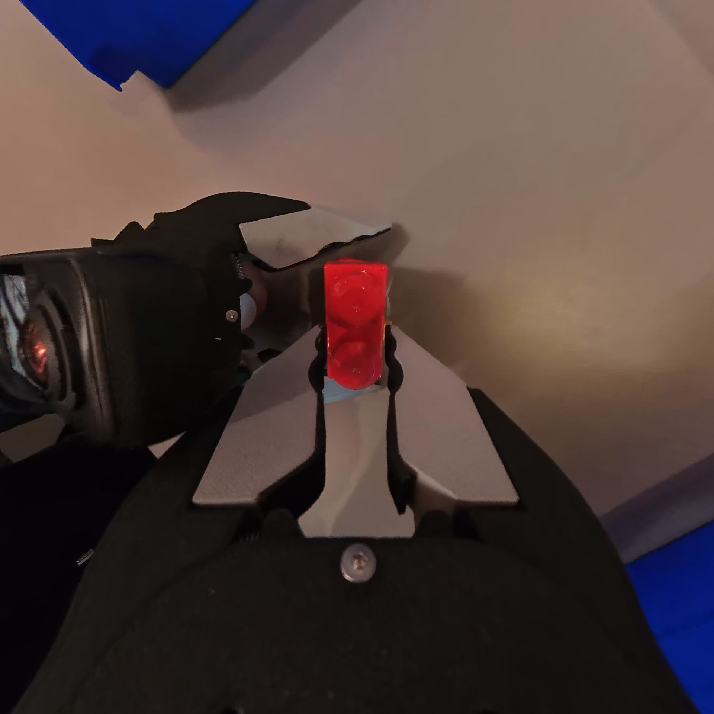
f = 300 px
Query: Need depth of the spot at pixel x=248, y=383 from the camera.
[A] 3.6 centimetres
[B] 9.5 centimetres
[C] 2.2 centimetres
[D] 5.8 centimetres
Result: B
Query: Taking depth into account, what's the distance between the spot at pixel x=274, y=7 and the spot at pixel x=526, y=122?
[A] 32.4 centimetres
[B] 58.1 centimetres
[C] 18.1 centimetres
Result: C
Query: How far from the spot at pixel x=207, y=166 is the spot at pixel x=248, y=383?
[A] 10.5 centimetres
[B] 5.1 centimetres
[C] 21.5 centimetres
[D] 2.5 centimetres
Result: C
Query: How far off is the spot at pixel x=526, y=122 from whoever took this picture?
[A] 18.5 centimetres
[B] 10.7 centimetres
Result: A
